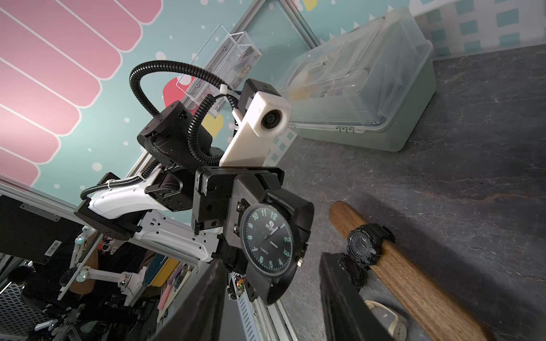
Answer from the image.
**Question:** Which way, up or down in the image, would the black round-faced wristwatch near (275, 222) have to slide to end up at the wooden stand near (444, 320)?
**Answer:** down

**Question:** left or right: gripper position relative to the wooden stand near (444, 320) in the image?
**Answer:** left

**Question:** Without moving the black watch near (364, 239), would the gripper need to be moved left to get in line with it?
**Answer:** no

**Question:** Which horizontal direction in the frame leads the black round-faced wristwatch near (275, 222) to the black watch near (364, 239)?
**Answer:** right

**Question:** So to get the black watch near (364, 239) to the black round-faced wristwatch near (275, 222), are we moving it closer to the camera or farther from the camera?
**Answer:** closer

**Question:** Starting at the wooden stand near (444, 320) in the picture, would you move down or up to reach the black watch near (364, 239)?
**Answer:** up

